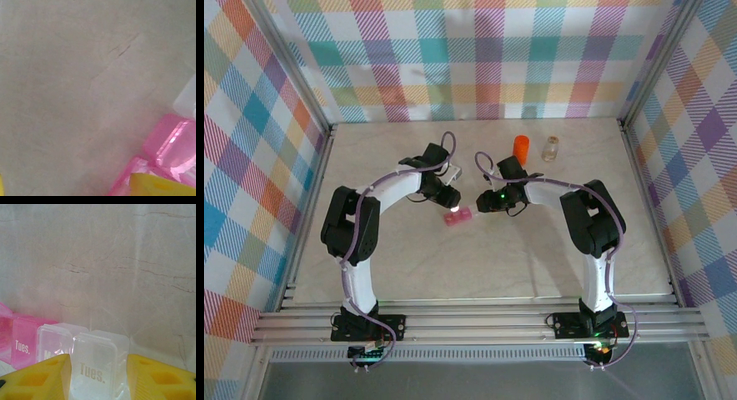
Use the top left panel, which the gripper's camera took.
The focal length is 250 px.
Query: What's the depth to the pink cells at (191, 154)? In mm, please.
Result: Somewhere near 131 millimetres.
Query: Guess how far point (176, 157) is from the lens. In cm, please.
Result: 13.2 centimetres.
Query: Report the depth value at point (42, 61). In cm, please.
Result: Around 12.4 centimetres.
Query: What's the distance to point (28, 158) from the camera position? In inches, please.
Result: I'd estimate 5.1 inches.
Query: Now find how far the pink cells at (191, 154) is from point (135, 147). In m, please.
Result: Around 0.028 metres.
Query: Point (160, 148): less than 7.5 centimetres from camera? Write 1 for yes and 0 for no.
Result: 0
